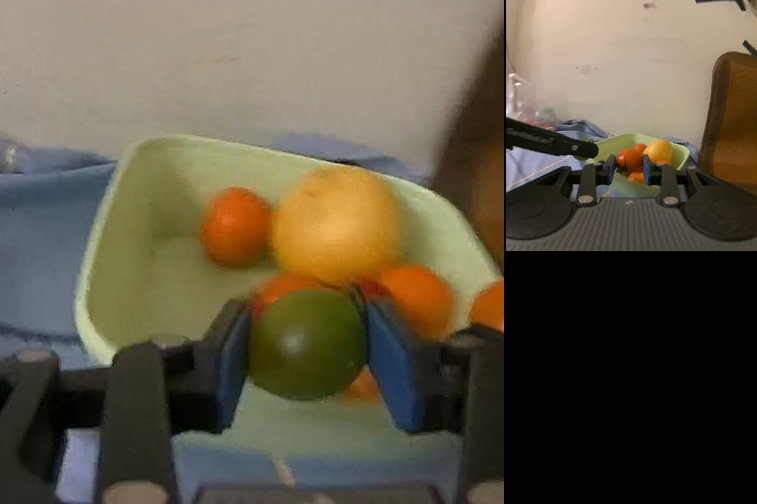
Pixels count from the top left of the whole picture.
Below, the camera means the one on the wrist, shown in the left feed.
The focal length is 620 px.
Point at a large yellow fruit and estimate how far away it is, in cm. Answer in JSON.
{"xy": [337, 223], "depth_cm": 27.8}
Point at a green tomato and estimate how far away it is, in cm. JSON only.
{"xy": [306, 343], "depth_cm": 14.6}
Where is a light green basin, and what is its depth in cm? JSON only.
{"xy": [119, 214], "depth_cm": 24.9}
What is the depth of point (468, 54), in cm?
37.8
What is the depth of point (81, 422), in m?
0.092
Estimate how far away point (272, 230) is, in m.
0.302
